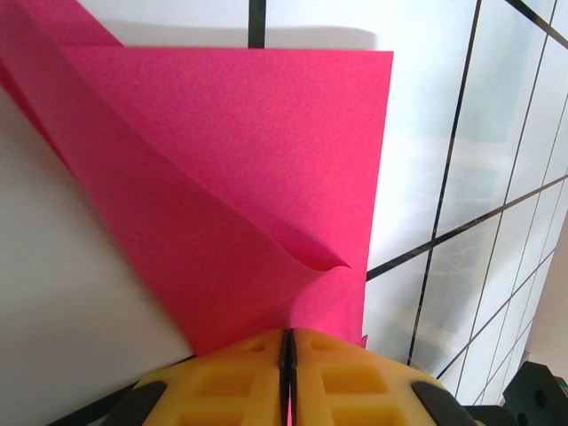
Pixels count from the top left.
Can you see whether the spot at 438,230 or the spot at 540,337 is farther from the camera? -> spot at 540,337
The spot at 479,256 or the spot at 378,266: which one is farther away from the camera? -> spot at 479,256
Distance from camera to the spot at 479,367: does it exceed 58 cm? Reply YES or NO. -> NO
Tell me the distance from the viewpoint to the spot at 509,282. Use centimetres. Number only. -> 29.5
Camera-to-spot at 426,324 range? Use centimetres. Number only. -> 17.3
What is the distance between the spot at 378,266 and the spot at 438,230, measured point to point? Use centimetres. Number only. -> 4.7
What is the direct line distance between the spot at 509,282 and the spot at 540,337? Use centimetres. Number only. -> 33.6
